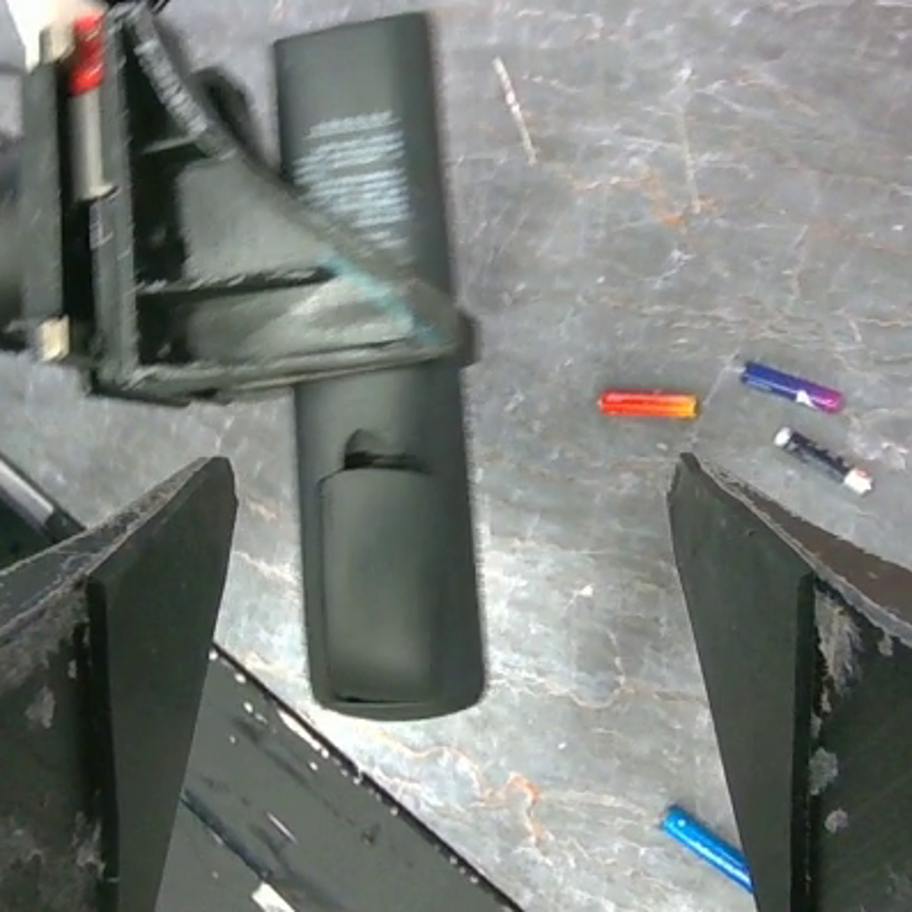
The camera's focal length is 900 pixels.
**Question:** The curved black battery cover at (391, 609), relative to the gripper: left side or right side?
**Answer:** Left.

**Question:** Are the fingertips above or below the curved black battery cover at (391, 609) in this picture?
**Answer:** Above.

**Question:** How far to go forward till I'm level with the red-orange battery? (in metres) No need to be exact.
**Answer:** About 0.17 m.

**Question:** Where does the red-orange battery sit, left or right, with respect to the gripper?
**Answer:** Right.

